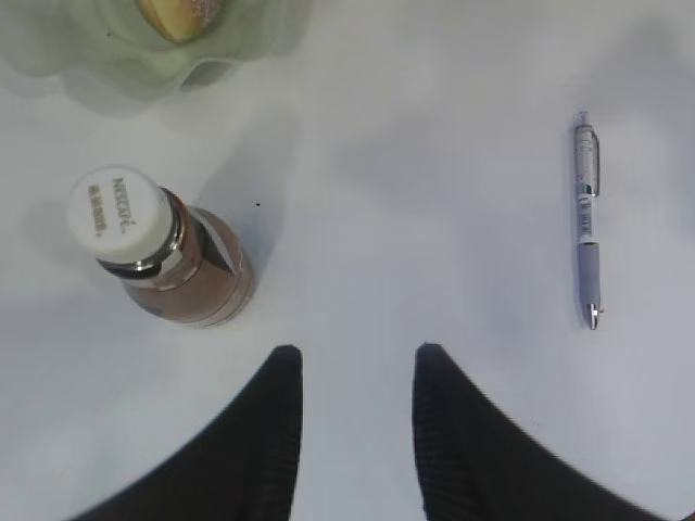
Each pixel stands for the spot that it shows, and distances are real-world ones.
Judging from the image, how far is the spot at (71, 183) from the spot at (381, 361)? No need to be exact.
233 mm

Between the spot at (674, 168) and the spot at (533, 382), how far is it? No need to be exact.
181 mm

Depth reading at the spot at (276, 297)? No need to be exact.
342 mm

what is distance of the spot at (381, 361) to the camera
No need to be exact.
335 mm

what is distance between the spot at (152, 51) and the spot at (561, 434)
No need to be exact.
367 mm

